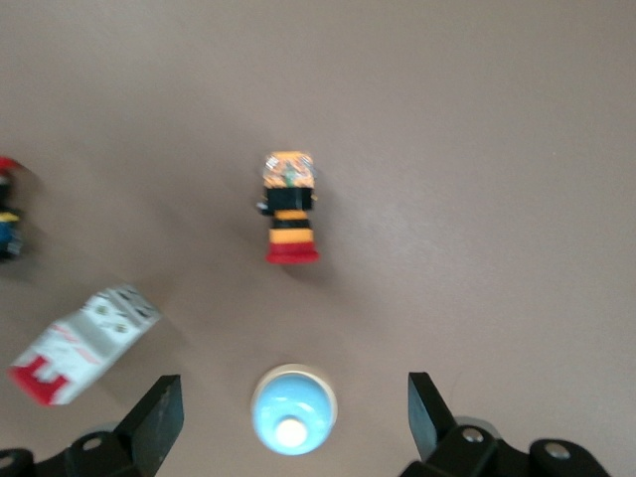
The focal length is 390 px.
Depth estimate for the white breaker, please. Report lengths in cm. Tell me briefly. I'd say 23.7cm.
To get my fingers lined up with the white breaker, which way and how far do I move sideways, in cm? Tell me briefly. Maybe 13.6cm left.
